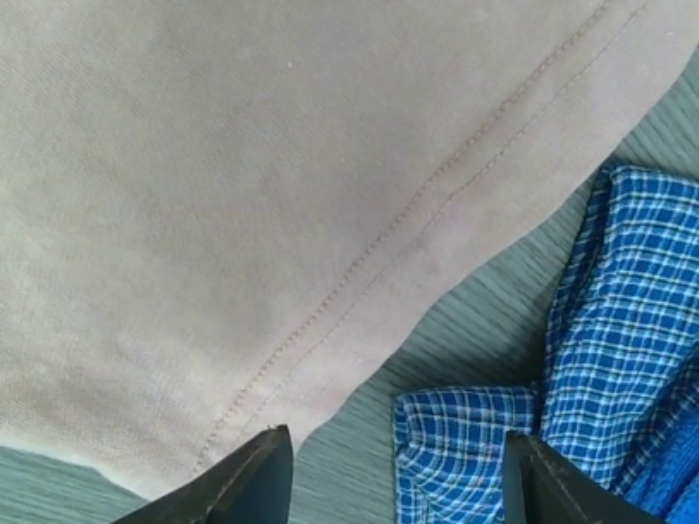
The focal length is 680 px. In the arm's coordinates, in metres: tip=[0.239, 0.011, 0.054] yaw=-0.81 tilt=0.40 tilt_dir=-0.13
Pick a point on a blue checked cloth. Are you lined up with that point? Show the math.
Blue checked cloth: at (698, 288)
Spot straight below the gripper: (355, 348)
Error right in the picture ≈ 0.100 m
Error up in the picture ≈ 0.007 m
Picture right, in the arm's axes = (cos(yaw), sin(yaw)) = (cos(-0.81), sin(-0.81)) = (0.689, -0.724)
Picture up, in the arm's axes = (-sin(yaw), cos(yaw)) = (0.724, 0.689)
Move = error right × picture right + error up × picture up = 0.100 × (0.689, -0.724) + 0.007 × (0.724, 0.689) = (0.074, -0.068) m
Target = tip + move = (0.239, 0.011) + (0.074, -0.068) = (0.313, -0.057) m
Length of the move = √(0.074² + (-0.068)²) = 0.100 m
Lined up (within 0.02 m)? 0.100 ≥ 0.02, so no
